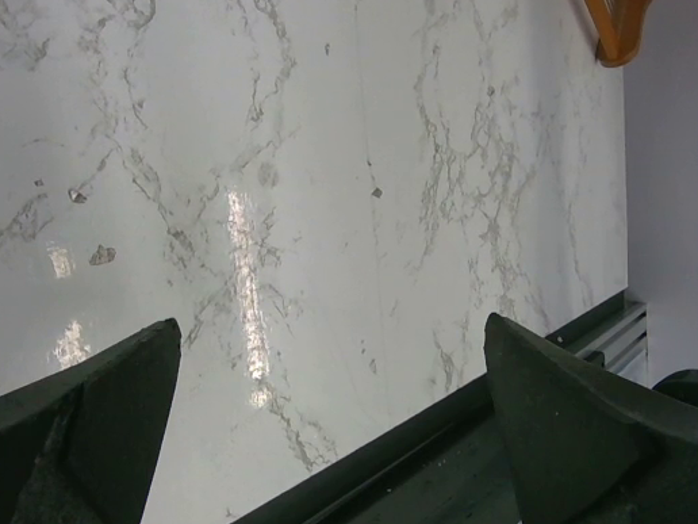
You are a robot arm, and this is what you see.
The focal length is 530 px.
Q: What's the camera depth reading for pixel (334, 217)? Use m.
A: 0.306 m.
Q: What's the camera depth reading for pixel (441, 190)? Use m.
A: 0.385 m.
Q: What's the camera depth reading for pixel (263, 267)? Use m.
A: 0.269 m.
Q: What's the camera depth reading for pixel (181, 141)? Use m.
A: 0.234 m.
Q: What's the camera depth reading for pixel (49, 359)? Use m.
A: 0.196 m.
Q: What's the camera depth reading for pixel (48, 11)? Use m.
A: 0.193 m.
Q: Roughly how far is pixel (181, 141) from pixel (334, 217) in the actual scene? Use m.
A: 0.102 m.
